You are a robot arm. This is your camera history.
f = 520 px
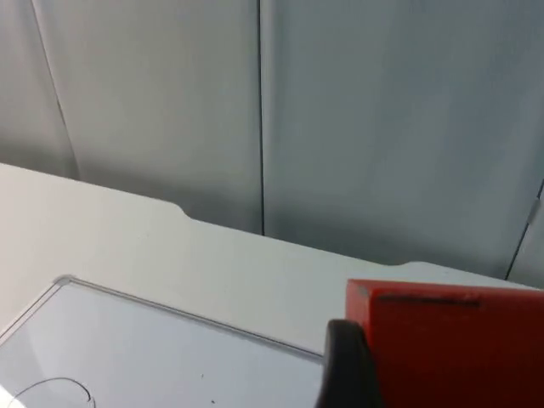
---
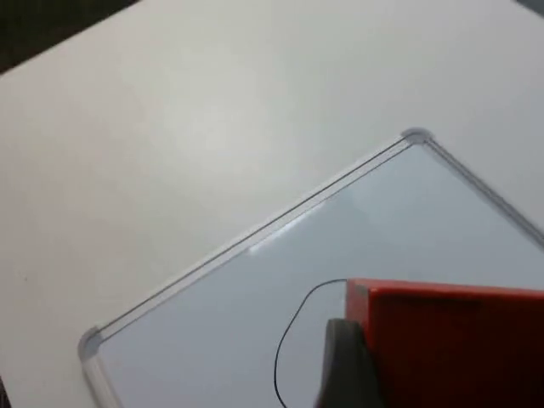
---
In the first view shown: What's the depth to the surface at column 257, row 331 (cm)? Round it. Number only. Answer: 67
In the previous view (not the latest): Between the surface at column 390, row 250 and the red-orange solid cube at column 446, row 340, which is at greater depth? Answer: surface at column 390, row 250
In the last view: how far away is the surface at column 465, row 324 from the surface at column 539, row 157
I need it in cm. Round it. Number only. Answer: 46
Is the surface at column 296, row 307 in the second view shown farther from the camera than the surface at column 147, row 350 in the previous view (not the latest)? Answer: No
